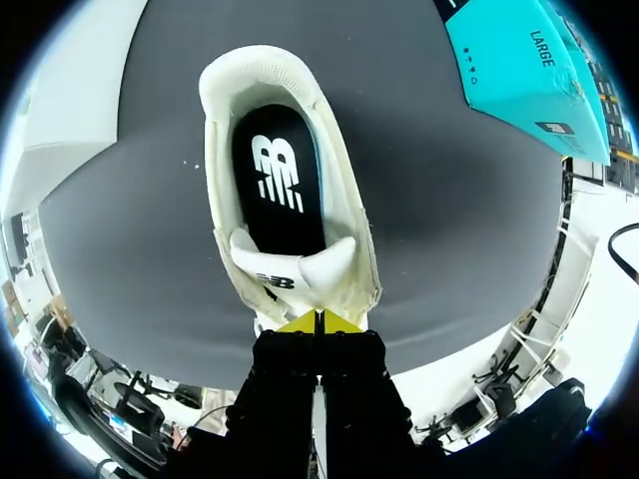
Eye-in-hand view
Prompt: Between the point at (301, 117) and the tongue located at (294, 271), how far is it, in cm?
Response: ~9.4 cm.

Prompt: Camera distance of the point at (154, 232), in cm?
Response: ~17.7 cm.

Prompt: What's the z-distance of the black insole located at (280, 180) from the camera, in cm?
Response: ~14.2 cm.

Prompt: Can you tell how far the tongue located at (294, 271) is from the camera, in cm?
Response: ~8.5 cm.

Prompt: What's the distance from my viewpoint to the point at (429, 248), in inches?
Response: ~8.5 in.

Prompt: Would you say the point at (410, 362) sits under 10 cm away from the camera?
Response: No.

